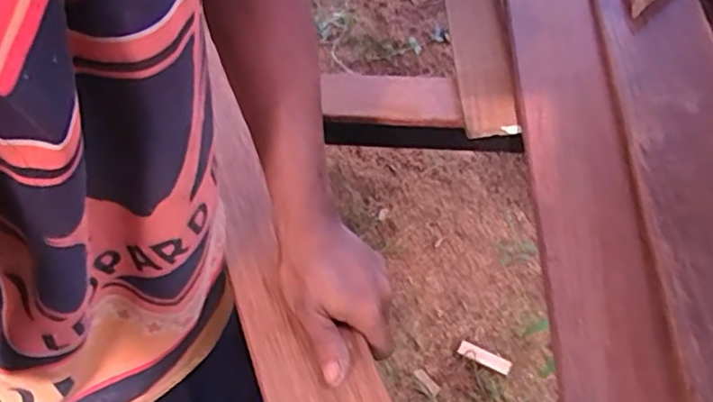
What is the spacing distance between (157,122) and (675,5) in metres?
0.50

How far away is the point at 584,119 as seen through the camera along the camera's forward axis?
572mm

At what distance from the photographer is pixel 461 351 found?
1289 mm

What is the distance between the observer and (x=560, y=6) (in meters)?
0.67

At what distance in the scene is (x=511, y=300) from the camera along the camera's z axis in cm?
134.3

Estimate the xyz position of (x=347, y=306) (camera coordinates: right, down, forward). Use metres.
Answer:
(-0.007, 0.081, 0.484)

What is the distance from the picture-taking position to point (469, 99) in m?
0.65

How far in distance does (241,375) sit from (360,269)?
27.53 inches

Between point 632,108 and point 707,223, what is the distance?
5.04 inches

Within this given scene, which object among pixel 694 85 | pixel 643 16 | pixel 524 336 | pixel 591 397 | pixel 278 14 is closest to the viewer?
pixel 591 397

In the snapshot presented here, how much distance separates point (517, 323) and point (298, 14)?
99.5 centimetres

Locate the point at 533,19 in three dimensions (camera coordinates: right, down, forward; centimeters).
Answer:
(18.6, -19.1, 66.4)

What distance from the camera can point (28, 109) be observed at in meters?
0.26

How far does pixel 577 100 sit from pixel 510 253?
0.87m

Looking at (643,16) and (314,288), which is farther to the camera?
(643,16)

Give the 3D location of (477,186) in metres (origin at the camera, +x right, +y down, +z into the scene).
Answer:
(0.297, -0.036, 1.547)

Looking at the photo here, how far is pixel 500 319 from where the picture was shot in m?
1.32

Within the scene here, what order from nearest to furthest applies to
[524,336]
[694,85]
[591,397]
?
[591,397], [694,85], [524,336]

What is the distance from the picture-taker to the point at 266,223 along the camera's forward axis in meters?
0.57

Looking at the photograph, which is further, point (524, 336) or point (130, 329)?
point (524, 336)

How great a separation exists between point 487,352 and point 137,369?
2.882 feet

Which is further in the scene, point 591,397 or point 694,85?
point 694,85

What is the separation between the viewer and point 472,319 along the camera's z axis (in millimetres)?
1333
